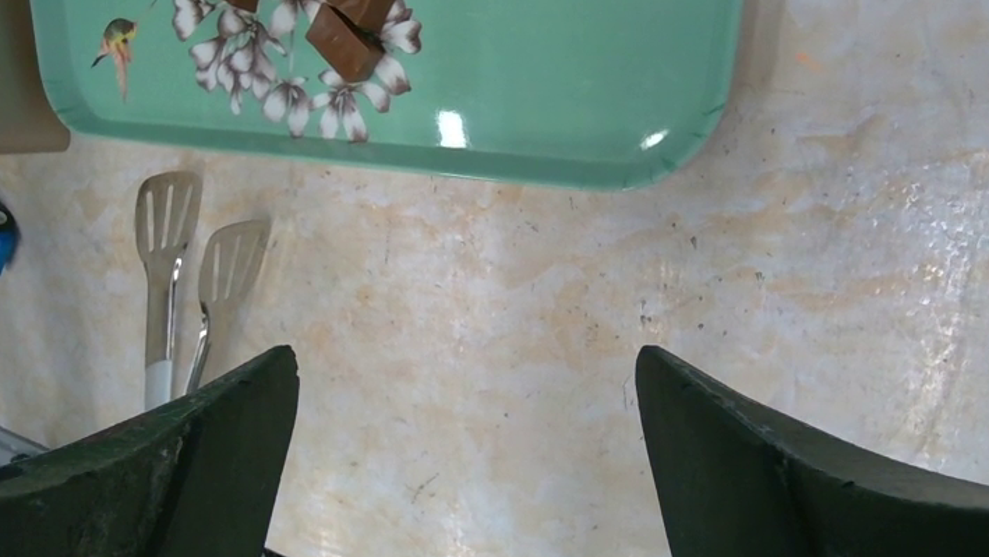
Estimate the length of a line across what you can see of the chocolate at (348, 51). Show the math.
Actual size ~ 3.8 cm
Edges: (311, 24), (373, 70)
Size in the image = sqrt((373 - 311)**2 + (70 - 24)**2) = 77 px
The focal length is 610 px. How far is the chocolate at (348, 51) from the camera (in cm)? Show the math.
Depth = focal length * actual size / size in the image = 610 * 3.8 / 77 = 30.1 cm
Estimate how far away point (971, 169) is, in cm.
20.7
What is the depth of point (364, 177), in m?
0.33
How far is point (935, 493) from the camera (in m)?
0.06
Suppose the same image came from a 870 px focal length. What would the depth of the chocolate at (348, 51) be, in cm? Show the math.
Depth = focal length * actual size / size in the image = 870 * 3.8 / 77 = 42.9 cm
